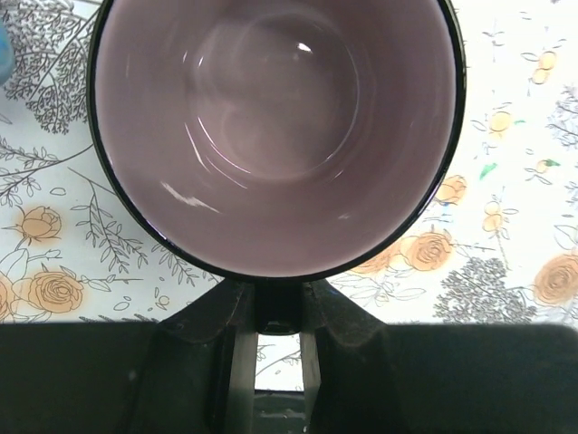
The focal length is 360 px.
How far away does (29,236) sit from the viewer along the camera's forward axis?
0.17 m

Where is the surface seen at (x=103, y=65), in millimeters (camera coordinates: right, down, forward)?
(-45, -37, 85)

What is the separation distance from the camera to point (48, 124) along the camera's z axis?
0.16 meters

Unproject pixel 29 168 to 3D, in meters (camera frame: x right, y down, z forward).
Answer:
(-0.123, -0.023, 0.164)

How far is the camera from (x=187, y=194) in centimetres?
11.3

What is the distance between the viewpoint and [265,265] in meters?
0.10

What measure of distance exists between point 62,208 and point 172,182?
0.325 ft

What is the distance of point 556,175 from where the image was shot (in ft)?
0.70

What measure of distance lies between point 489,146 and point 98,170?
20.7 centimetres

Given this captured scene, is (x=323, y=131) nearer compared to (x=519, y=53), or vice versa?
(x=323, y=131)

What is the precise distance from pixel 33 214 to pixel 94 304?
0.06 metres

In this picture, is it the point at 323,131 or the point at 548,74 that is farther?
the point at 548,74

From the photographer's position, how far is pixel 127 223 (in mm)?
181

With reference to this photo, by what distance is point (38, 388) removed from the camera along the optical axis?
3.0 centimetres

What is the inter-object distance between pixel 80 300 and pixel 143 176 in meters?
0.13

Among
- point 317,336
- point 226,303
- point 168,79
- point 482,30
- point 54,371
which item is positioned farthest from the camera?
point 482,30

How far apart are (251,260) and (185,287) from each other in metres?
0.11

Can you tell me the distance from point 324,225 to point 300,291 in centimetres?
2.3

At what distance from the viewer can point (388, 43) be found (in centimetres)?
11.5

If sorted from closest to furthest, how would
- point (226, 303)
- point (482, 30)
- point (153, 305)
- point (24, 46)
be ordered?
point (226, 303)
point (24, 46)
point (482, 30)
point (153, 305)

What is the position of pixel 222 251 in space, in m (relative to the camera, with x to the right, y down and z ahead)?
(-0.019, 0.010, 0.103)

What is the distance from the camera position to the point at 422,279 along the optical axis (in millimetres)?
225

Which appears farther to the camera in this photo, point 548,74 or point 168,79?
point 548,74
